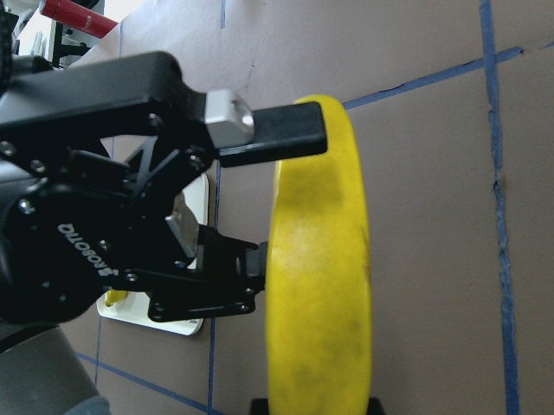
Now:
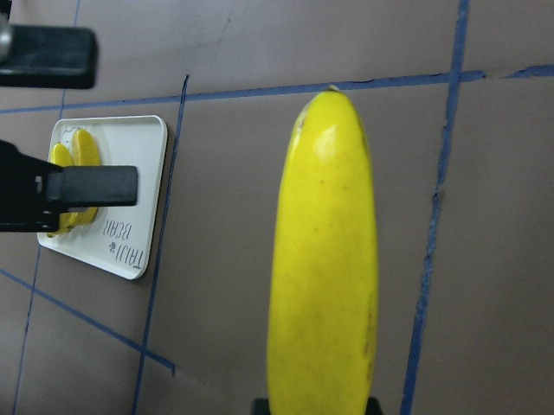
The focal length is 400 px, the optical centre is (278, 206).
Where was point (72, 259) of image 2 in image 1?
[131, 325]
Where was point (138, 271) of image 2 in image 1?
[195, 325]
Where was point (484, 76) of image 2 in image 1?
[521, 51]
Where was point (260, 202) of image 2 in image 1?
hidden
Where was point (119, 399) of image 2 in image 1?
out of view
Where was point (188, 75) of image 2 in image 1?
hidden
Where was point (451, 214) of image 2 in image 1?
[519, 200]
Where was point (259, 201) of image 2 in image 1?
hidden
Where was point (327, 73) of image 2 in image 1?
[355, 90]
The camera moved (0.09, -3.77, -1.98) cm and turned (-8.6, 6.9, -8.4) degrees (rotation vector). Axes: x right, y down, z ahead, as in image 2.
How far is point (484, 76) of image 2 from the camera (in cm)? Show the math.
In image 1: (521, 51)
Lens distortion: small
Without the rotation = (521, 51) rotated by (8.6, -6.9, 8.4) degrees = (496, 26)
Disparity in y = 26 - 76 = -50 px
Pixels from centre = 26 - 206 = -180 px
Depth = (focal length * move down - pixels from centre * move ahead) / disparity = (400 * (-3.77) - (-180) * (-1.98)) / (-50) = (-1508 - 356.4) / (-50) = -1864.4 / (-50) = 37.3 cm
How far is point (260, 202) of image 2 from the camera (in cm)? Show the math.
In image 1: hidden, so can't triangulate
Depth by eye ~ 51.3 cm
